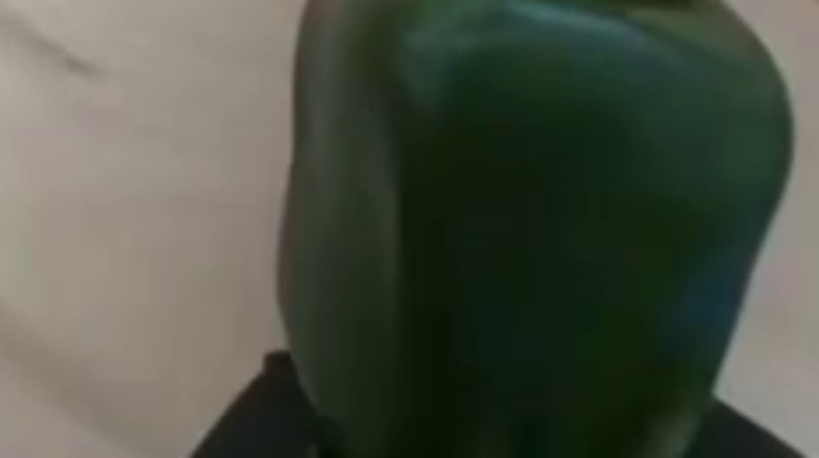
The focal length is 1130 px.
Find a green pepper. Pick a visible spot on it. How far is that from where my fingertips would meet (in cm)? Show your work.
Where the fingertips would meet: pixel (460, 399), depth ≈ 10.9 cm
Green pepper: pixel (537, 89), depth ≈ 6.8 cm
Forward = object depth − fingertip depth = 6.8 − 10.9 = -4.1 cm
Right of the fingertips ≈ 0.1 cm
Down from the fingertips ≈ -2.6 cm
Total distance = √(forward² + right² + down²) = √((-4.1)² + 0.1² + (-2.6)²) = 4.9 cm
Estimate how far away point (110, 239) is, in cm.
10.5
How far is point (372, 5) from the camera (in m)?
0.075
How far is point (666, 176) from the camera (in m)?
0.069
